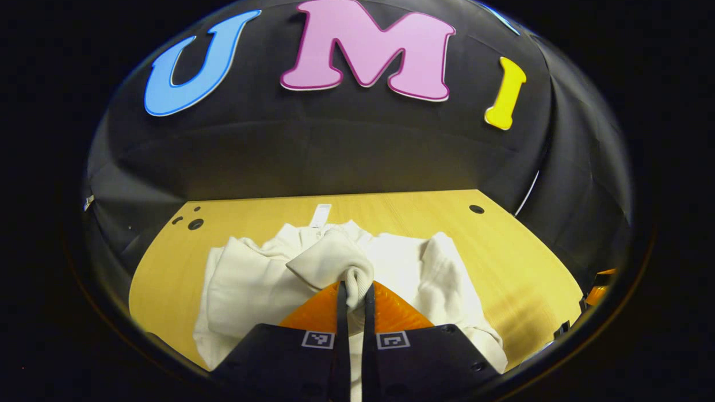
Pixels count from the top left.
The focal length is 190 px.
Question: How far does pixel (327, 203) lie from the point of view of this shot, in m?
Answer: Somewhere near 0.480 m.

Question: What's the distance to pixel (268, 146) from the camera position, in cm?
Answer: It's 35.9 cm away.

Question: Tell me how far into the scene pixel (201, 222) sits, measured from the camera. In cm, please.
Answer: The depth is 36.4 cm.

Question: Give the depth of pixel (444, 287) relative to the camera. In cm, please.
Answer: Estimated at 22.8 cm.

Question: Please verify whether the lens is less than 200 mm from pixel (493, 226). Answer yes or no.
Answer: no

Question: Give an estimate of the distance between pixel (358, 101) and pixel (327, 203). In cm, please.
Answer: approx 29.4 cm

